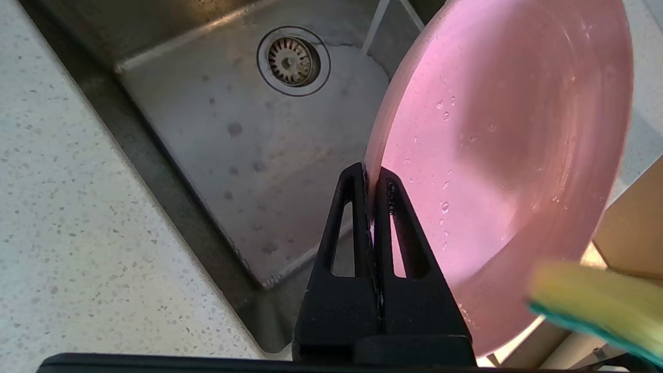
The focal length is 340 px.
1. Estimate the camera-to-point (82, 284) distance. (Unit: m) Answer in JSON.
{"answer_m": 0.244}
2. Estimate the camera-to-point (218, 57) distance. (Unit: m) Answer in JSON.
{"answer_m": 0.524}
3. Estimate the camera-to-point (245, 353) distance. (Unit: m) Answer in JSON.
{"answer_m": 0.267}
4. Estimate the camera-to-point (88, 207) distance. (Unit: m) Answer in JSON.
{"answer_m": 0.253}
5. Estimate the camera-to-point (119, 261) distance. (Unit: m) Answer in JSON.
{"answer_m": 0.253}
